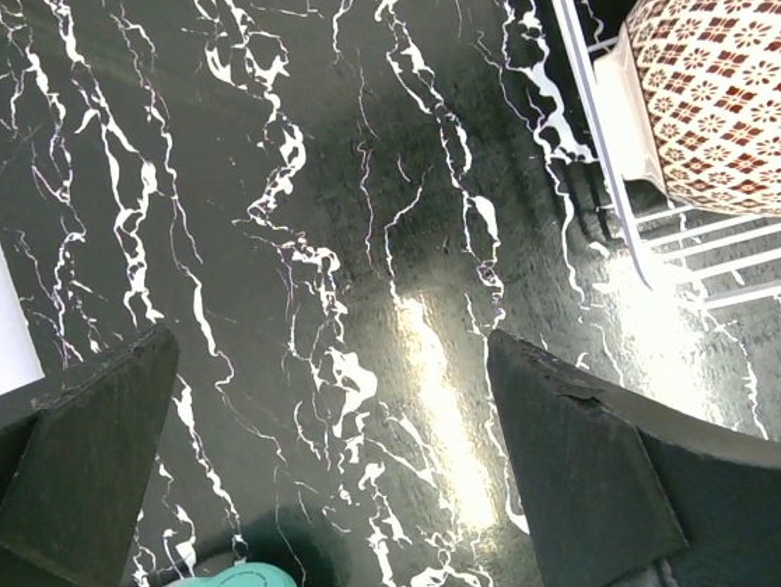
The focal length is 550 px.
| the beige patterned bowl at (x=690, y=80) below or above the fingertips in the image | above |
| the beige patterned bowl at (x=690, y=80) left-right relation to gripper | right |
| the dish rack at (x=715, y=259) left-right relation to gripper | right |
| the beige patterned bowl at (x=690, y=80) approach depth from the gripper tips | 83 mm |
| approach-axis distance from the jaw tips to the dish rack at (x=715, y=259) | 110 mm |
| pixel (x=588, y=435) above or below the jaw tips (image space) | below |
